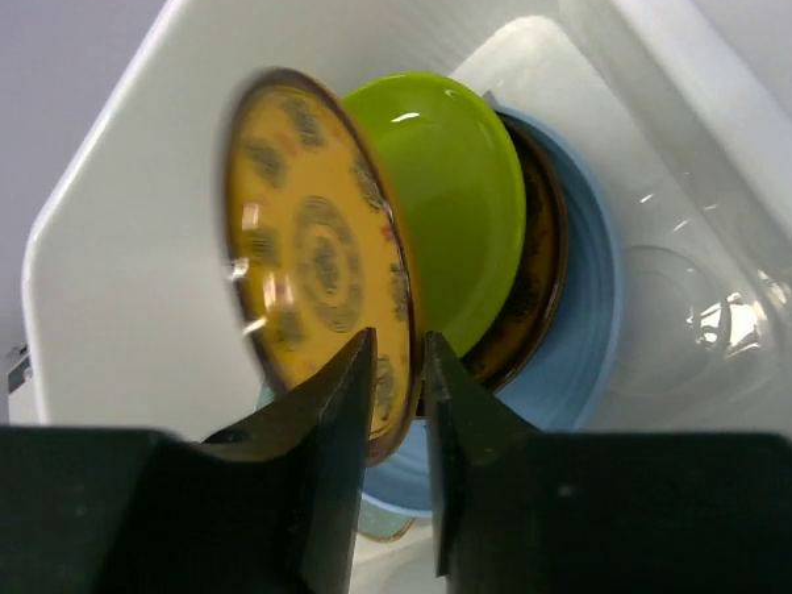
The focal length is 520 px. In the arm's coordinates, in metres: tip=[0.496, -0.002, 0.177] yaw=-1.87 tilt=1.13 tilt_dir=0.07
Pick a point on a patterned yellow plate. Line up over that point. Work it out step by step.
Patterned yellow plate: at (322, 268)
Where the gripper would land: (523, 344)
Error right in the picture: about -0.054 m
Error up in the picture: about 0.029 m
Picture right, in the arm's axes = (cos(yaw), sin(yaw)) = (cos(-1.87), sin(-1.87)) = (-0.295, -0.956)
Picture up, in the arm's axes = (-sin(yaw), cos(yaw)) = (0.956, -0.295)
Move = error right * picture right + error up * picture up = -0.054 * (-0.295, -0.956) + 0.029 * (0.956, -0.295) = (0.044, 0.043) m
Goal = tip + move = (0.496, -0.002) + (0.044, 0.043) = (0.540, 0.041) m
Length of the move = sqrt(0.044^2 + 0.043^2) = 0.062 m
Lined up before moving (within 0.02 m)? 0.062 >= 0.02, so no
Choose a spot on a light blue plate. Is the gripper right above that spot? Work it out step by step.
Light blue plate: at (559, 386)
Where the gripper would land: (523, 344)
Error right in the picture: about 0.010 m
Error up in the picture: about -0.017 m
Picture right, in the arm's axes = (cos(yaw), sin(yaw)) = (cos(-1.87), sin(-1.87)) = (-0.295, -0.956)
Picture up, in the arm's axes = (-sin(yaw), cos(yaw)) = (0.956, -0.295)
Move = error right * picture right + error up * picture up = 0.010 * (-0.295, -0.956) + (-0.017) * (0.956, -0.295) = (-0.019, -0.005) m
Goal = tip + move = (0.496, -0.002) + (-0.019, -0.005) = (0.477, -0.007) m
Length of the move = sqrt((-0.019)^2 + (-0.005)^2) = 0.01965 m
Lined up (within 0.02 m)? 0.01965 < 0.02, so yes
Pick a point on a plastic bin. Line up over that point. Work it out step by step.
Plastic bin: at (597, 48)
Where the gripper would land: (523, 344)
Error right in the picture: about 0.021 m
Error up in the picture: about 0.143 m
Picture right, in the arm's axes = (cos(yaw), sin(yaw)) = (cos(-1.87), sin(-1.87)) = (-0.295, -0.956)
Picture up, in the arm's axes = (-sin(yaw), cos(yaw)) = (0.956, -0.295)
Move = error right * picture right + error up * picture up = 0.021 * (-0.295, -0.956) + 0.143 * (0.956, -0.295) = (0.131, -0.062) m
Goal = tip + move = (0.496, -0.002) + (0.131, -0.062) = (0.627, -0.064) m
Length of the move = sqrt(0.131^2 + (-0.062)^2) = 0.145 m
Lined up before moving (within 0.02 m)? 0.145 >= 0.02, so no
